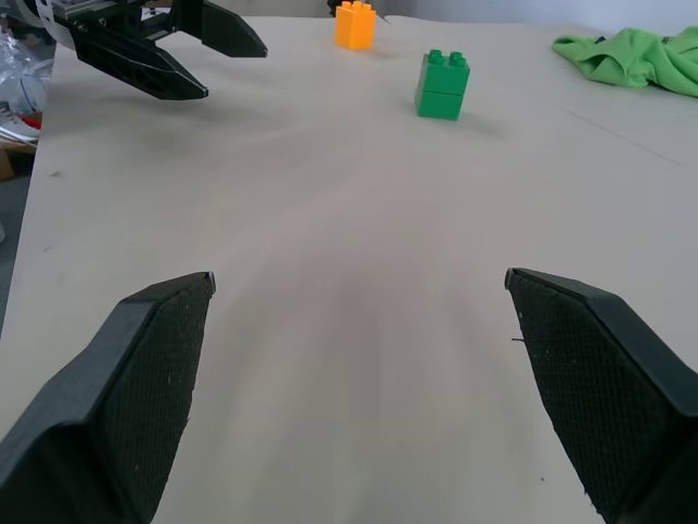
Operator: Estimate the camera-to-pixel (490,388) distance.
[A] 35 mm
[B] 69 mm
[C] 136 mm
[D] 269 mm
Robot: [C]
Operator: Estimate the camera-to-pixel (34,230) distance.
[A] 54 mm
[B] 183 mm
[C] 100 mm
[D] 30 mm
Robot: [B]
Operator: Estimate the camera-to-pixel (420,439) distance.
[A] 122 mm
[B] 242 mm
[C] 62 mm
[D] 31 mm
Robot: [A]
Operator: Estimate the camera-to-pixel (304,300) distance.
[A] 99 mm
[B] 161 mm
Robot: [B]
